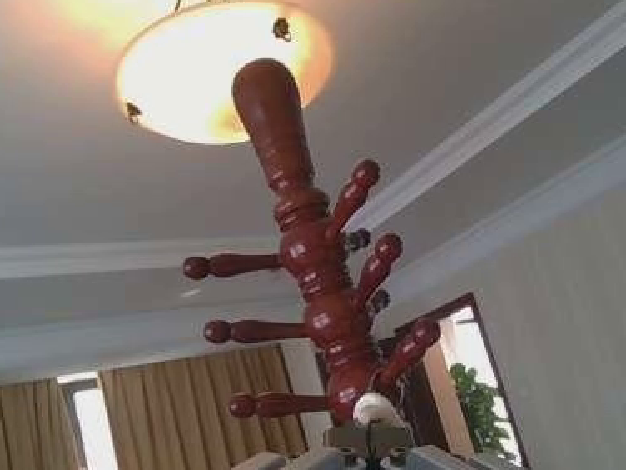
Need the farther of point 457,249 and the red wooden coat stand at pixel 313,250 from the camera. Point 457,249
How much distance lies between point 618,14 and the red wooden coat stand at pixel 313,250, point to point (metres)? 2.36 m
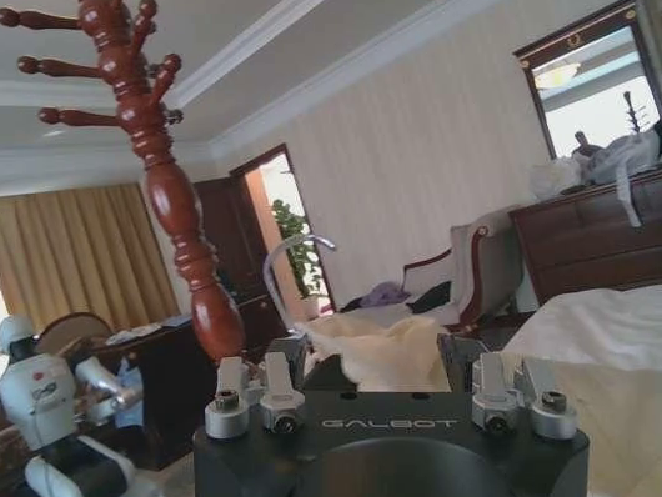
Need the farther of point 530,256 and point 252,137 from the camera. Point 252,137
How much distance lies between point 252,137 and point 530,256, point to point (metres)? 3.22 m
